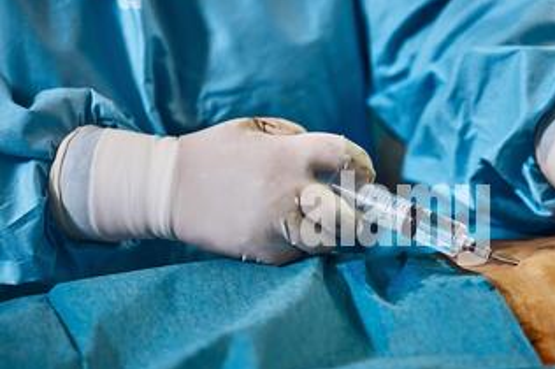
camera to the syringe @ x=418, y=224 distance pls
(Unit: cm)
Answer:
The camera is 87.7 cm from the syringe @ x=418, y=224.
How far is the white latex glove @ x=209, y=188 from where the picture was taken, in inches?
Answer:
The depth is 34.5 in.
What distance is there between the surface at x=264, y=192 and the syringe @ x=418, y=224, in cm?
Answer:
Straight line: 9.6 cm.
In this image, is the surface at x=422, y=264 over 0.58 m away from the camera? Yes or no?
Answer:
yes
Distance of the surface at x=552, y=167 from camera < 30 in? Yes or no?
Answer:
no
